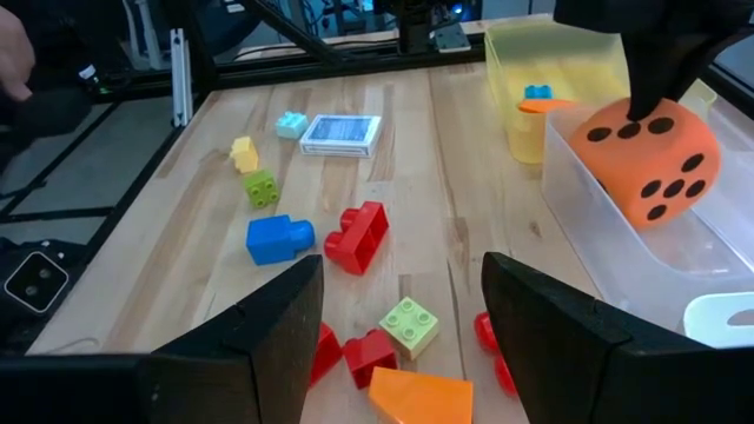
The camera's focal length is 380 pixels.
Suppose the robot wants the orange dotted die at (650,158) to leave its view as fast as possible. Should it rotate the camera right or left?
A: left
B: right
A
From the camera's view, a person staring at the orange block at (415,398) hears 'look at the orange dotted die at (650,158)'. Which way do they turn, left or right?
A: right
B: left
A
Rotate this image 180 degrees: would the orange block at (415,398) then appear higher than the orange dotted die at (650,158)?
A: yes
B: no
A
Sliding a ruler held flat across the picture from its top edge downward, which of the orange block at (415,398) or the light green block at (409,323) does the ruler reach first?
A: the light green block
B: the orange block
A
